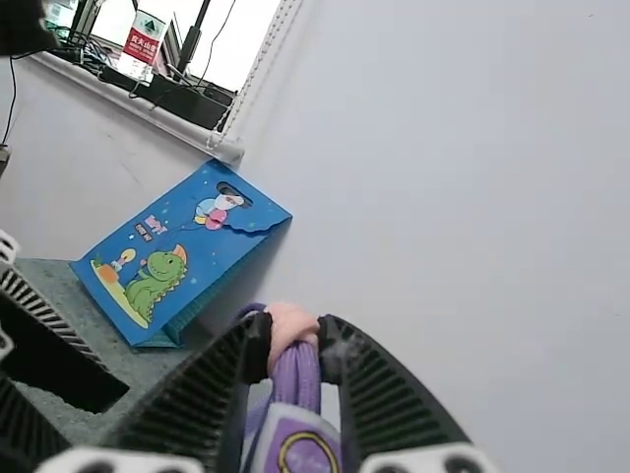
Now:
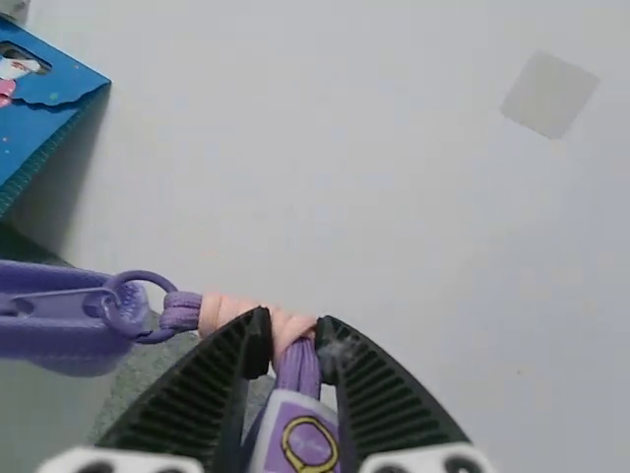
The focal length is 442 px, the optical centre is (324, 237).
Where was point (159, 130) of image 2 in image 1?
[322, 256]
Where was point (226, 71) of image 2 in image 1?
[382, 217]
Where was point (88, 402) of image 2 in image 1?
out of view
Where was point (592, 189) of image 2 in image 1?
out of view
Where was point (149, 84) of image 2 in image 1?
[320, 221]
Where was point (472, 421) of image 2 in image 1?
out of view
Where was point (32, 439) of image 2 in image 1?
out of view
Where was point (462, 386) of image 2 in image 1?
out of view
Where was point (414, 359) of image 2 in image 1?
out of view
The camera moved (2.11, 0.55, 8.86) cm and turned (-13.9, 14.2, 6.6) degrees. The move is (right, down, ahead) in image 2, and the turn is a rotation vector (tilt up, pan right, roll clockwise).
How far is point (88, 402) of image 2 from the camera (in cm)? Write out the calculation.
In image 1: out of view, so can't triangulate
Depth ≈ 34.4 cm
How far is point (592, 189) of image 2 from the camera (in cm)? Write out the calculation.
In image 1: out of view, so can't triangulate
Depth ≈ 37.5 cm
